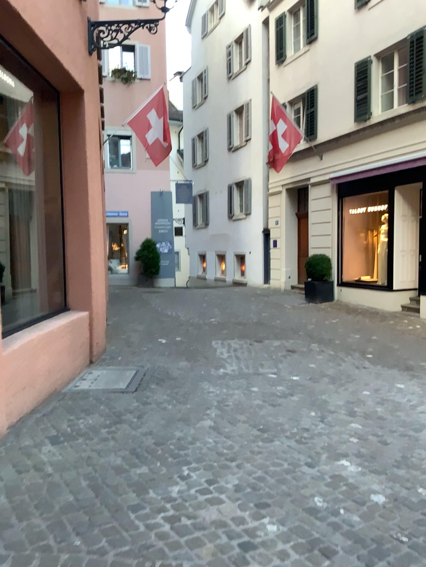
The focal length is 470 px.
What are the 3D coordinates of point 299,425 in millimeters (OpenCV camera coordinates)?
(700, 1187, 3787)

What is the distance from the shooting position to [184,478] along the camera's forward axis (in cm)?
278

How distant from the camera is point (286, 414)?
4031 millimetres

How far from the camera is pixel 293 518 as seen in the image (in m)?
2.42

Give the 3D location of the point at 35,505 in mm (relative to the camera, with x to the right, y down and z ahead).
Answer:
(-900, 1163, 2412)

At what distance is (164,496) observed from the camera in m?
2.57

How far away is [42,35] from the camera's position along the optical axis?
4.27 metres

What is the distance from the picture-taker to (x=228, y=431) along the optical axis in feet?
11.6

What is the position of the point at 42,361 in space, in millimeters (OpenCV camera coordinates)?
(-1491, 736, 4152)

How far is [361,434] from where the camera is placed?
146 inches

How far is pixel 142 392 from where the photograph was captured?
4484 millimetres

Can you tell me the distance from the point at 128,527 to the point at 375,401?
3.10 m

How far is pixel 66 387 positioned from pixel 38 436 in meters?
1.28

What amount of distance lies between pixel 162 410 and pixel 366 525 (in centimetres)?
200

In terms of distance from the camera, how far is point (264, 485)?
275cm
